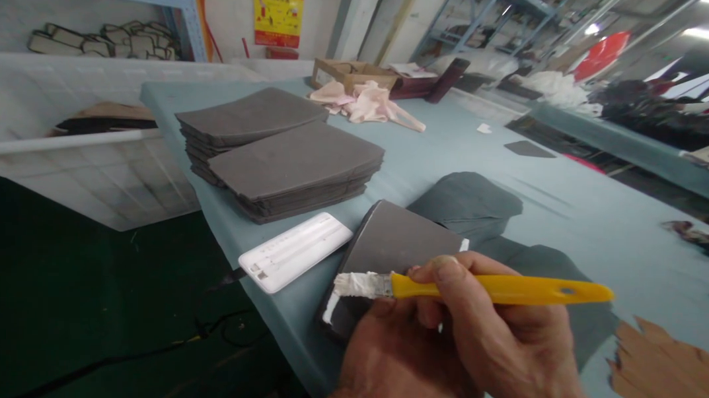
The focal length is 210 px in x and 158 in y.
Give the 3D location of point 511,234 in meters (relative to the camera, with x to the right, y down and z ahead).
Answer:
(0.298, 0.092, 0.465)

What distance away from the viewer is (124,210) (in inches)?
27.31

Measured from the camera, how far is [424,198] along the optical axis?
37.8 centimetres

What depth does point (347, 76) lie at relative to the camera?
680 millimetres

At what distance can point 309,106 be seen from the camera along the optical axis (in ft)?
1.187

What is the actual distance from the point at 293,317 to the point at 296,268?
0.067 m

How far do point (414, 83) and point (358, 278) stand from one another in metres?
1.032

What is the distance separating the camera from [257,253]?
0.748 feet

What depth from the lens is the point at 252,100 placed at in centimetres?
31.0

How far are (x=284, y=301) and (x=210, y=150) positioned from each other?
0.262 metres

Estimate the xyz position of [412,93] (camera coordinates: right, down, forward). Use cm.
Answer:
(22.9, -58.2, 92.8)

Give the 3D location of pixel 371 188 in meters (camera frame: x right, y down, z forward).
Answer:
(0.030, -0.027, 0.429)

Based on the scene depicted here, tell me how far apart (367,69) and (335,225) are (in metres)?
0.941

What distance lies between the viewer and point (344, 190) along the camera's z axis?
343 millimetres

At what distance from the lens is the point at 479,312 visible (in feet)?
0.428

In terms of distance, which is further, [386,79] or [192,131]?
[386,79]

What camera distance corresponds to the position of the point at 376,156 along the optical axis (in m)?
0.303

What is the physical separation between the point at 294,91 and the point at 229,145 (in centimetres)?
72.1

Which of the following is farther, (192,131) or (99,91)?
(99,91)

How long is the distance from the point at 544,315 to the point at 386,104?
75.2cm
